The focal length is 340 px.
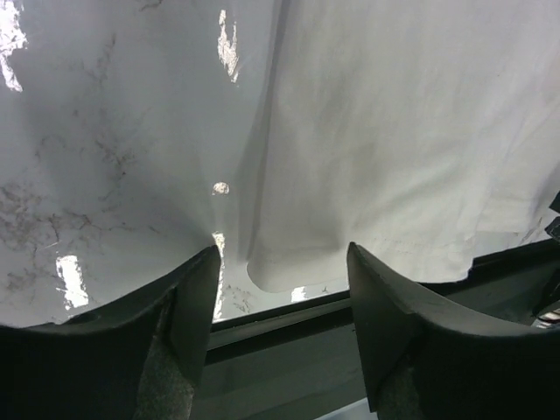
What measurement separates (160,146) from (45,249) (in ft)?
0.179

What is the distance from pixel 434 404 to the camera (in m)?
0.067

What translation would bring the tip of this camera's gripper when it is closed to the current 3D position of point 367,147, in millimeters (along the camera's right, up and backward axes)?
(39, 48, -6)

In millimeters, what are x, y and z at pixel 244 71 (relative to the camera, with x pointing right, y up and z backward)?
(-13, 47, -114)

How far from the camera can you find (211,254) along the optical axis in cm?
13.4

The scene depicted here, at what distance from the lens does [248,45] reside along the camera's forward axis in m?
0.110

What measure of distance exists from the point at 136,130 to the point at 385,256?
0.509 feet

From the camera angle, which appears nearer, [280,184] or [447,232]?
[280,184]

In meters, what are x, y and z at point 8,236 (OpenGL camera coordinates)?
(-0.091, -0.008, -0.111)

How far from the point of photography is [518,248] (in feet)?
0.964

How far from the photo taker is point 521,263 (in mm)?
311

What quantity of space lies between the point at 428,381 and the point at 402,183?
0.420 feet

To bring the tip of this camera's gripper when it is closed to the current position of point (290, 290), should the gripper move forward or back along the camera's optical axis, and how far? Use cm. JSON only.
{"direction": "forward", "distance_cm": 3.9}

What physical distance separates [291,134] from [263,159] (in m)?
0.015

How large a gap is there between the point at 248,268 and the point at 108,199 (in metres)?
0.071

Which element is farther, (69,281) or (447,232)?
(447,232)

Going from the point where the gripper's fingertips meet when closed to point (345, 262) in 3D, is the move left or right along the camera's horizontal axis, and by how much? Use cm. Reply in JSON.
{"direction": "right", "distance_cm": 3.6}

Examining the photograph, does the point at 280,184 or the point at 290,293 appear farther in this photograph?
the point at 290,293

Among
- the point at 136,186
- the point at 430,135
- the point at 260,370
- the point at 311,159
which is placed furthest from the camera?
the point at 260,370

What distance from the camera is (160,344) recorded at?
0.260 feet

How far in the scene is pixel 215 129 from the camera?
0.121 meters

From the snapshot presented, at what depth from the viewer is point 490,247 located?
26.5cm

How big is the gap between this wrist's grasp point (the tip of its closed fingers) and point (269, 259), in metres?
0.020

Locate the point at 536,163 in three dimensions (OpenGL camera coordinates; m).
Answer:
(0.168, 0.032, -0.226)

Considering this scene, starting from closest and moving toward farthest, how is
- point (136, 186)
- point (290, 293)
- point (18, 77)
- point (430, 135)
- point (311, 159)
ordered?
point (18, 77)
point (136, 186)
point (311, 159)
point (430, 135)
point (290, 293)

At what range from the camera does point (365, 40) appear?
0.415 ft

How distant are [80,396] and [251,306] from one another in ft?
0.427
